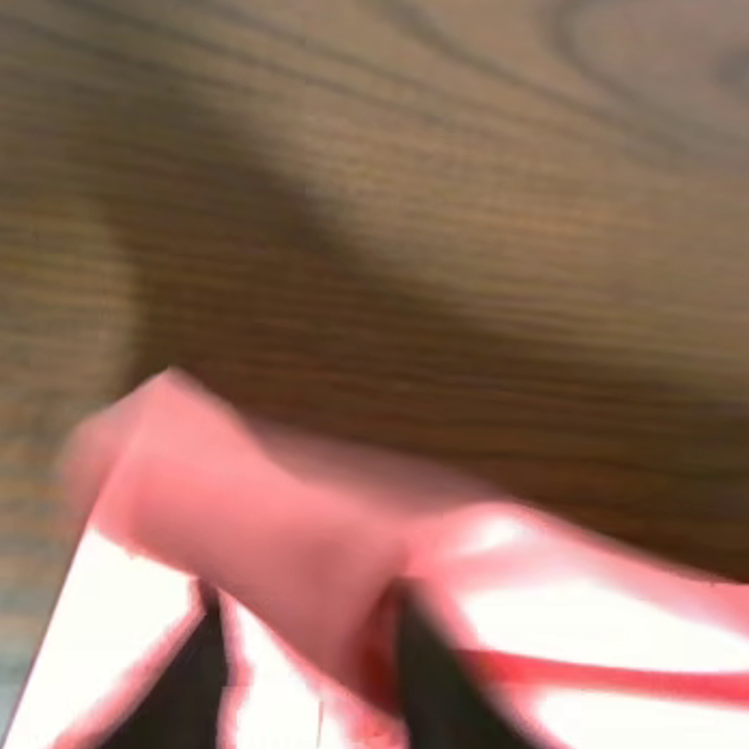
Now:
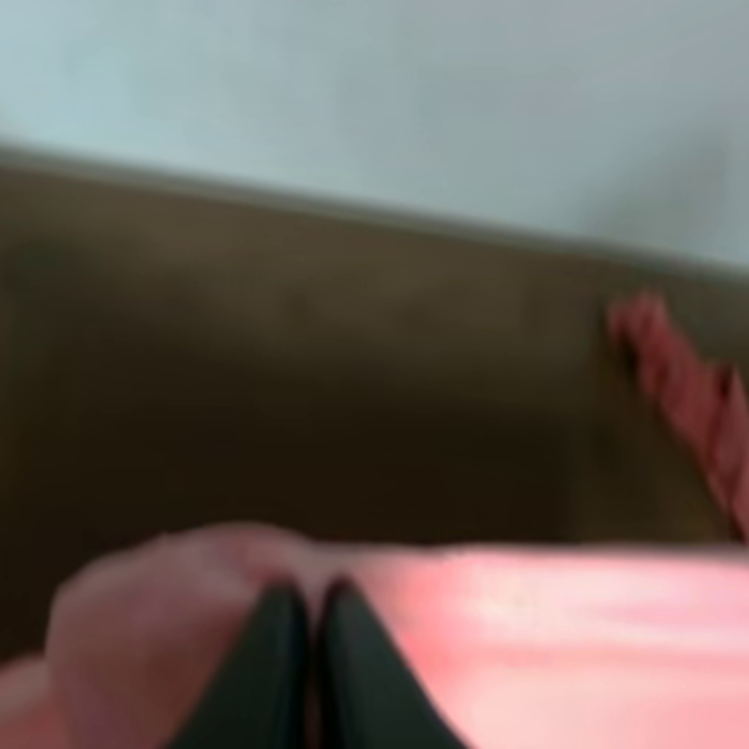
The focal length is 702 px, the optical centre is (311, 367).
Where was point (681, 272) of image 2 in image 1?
out of view
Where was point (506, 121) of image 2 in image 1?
out of view
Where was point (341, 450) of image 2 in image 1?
[603, 300]
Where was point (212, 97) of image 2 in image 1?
out of view
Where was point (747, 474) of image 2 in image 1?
out of view
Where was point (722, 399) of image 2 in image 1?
out of view
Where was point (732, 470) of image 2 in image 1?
out of view
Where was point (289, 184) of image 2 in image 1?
out of view
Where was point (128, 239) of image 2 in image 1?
out of view
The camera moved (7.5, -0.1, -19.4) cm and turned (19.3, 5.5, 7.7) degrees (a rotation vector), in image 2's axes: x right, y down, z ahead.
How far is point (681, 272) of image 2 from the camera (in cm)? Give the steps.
Match in image 1: out of view, so can't triangulate
Depth by eye ≈ 78.2 cm
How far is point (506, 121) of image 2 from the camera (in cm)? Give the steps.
Match in image 1: out of view, so can't triangulate
Depth by eye ≈ 54.4 cm
